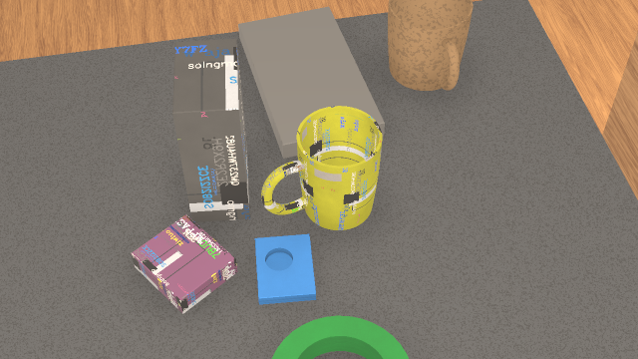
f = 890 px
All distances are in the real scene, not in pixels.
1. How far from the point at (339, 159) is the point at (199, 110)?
Roughly 0.172 meters.
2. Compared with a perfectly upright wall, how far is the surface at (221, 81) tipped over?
Roughly 90°.
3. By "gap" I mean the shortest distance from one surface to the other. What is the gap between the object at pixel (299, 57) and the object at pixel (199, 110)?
Roughly 0.031 meters.
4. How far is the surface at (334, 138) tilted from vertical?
Roughly 3°.
